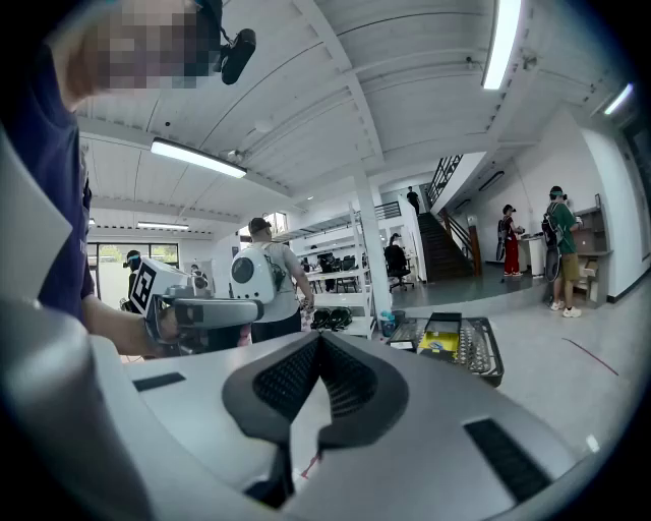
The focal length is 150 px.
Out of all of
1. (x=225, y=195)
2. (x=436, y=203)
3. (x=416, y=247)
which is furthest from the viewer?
(x=436, y=203)

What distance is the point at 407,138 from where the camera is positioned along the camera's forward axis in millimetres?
1806

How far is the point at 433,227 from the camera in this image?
17.033 ft

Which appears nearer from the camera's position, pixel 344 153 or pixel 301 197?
pixel 344 153

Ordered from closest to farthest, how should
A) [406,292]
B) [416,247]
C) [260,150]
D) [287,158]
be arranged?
[260,150], [287,158], [406,292], [416,247]

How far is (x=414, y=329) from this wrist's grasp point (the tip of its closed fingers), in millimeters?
1139

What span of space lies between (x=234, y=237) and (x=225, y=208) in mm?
2793

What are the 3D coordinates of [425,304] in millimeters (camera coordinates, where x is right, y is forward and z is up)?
(1654, 2179, -767)

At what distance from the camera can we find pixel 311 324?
2.332 m

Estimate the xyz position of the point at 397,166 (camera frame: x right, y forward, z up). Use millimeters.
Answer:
(1224, 2208, 1529)

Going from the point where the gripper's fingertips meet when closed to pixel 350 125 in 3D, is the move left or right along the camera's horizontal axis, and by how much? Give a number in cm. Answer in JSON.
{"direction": "right", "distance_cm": 33.9}

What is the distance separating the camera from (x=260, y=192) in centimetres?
292.0

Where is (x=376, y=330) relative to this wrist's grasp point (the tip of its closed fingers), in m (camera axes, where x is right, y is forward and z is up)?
(0.863, 2.176, -1.123)

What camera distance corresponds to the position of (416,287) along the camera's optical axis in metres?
3.289

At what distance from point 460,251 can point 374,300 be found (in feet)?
11.813

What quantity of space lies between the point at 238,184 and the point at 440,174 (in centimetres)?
629.3

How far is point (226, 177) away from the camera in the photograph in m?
2.154

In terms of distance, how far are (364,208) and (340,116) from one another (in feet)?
4.479

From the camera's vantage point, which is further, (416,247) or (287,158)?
(416,247)

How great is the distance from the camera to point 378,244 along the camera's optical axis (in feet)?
7.535

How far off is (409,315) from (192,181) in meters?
4.226

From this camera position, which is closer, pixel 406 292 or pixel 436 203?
pixel 406 292

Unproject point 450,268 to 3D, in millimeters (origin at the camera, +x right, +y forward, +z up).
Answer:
(3386, 3447, -281)

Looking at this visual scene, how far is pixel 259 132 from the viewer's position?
1.463 meters

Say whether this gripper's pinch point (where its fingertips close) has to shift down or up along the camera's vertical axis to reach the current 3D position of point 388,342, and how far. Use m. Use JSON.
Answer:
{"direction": "down", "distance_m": 0.468}

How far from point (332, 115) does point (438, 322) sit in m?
2.206

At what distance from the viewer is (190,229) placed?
12.892ft
